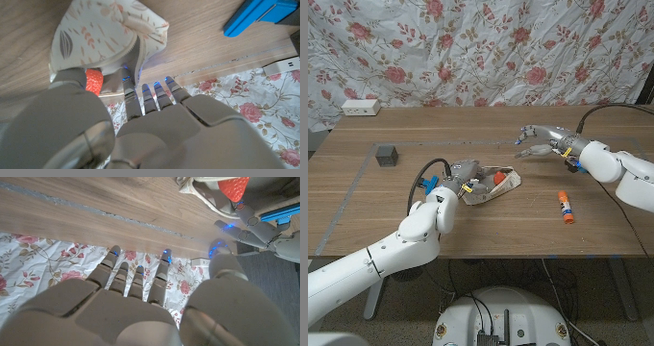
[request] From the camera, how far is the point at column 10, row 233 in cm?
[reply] Judging by eye, the point at column 10, row 233 is 37.1 cm from the camera.
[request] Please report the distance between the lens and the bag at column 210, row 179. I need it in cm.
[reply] The range from the camera to the bag at column 210, row 179 is 14.4 cm.
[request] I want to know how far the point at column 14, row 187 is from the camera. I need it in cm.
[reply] The z-distance from the camera to the point at column 14, row 187 is 20.2 cm.
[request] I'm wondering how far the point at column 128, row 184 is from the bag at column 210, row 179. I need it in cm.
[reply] A string stretched from the bag at column 210, row 179 to the point at column 128, row 184 would measure 12.4 cm.
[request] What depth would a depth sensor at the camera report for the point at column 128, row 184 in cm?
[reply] Along the camera's viewing axis, the point at column 128, row 184 is 20.5 cm out.
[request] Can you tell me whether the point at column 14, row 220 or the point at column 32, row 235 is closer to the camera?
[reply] Of the point at column 32, row 235 and the point at column 14, row 220, the one nearer the lens is the point at column 14, row 220.
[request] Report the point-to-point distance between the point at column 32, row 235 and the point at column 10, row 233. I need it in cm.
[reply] The point at column 32, row 235 and the point at column 10, row 233 sit about 5.6 cm from each other.
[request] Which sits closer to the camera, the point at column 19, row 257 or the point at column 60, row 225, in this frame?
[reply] Between the point at column 19, row 257 and the point at column 60, row 225, the one more in the foreground is the point at column 60, row 225.
